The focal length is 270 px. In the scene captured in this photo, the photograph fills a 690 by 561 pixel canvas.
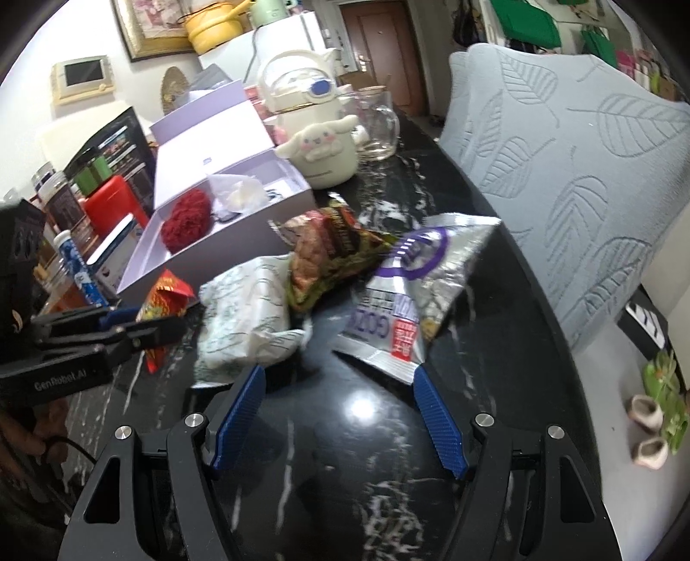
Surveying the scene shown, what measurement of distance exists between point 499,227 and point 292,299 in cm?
20.0

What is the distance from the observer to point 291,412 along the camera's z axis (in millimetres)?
150

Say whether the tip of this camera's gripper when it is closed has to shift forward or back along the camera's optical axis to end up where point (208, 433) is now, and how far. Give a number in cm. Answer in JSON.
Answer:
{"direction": "back", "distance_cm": 6.0}

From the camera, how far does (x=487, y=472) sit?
0.169ft

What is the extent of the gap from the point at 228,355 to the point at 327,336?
69mm

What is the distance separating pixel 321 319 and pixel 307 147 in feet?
0.65

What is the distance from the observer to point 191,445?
2.45 inches

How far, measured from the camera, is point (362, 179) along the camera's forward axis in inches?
13.11

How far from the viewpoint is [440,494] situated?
9.9 cm

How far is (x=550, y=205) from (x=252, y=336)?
13.43 inches

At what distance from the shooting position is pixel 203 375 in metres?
0.15

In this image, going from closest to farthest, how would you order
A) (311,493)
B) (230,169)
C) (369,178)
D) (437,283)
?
(311,493) → (437,283) → (369,178) → (230,169)

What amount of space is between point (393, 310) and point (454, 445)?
83 mm

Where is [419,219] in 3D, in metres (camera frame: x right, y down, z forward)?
(0.078, -0.073, 0.246)

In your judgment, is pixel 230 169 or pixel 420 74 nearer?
pixel 230 169

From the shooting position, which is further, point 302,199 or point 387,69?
point 387,69

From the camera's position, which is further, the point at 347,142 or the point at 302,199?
the point at 347,142

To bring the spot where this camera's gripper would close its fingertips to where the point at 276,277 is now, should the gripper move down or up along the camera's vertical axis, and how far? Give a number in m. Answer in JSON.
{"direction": "up", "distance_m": 0.048}

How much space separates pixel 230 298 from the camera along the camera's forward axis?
0.18 m

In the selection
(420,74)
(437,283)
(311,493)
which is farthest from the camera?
(420,74)

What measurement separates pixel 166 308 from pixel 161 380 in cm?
8.8

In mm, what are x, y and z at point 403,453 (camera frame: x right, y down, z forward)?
(34, 84, 120)

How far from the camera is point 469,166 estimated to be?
39.6 cm

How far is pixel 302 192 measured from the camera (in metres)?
0.21

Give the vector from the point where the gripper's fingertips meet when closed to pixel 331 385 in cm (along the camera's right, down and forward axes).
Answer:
(-0.6, 1.9, 2.8)

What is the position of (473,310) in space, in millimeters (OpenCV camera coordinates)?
(92, 11, 167)

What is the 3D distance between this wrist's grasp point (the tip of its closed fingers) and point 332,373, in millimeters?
37
